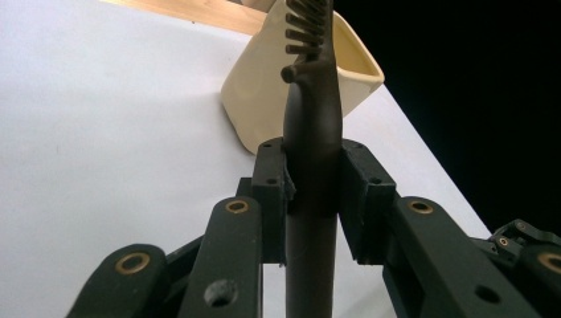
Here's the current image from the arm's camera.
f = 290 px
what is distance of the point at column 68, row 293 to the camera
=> It's 13.8 cm away.
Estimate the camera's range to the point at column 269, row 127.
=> Somewhere near 22.4 cm.
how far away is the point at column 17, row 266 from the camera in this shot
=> About 13.3 cm.
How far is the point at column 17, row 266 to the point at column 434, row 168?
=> Best guess: 52.9 cm.
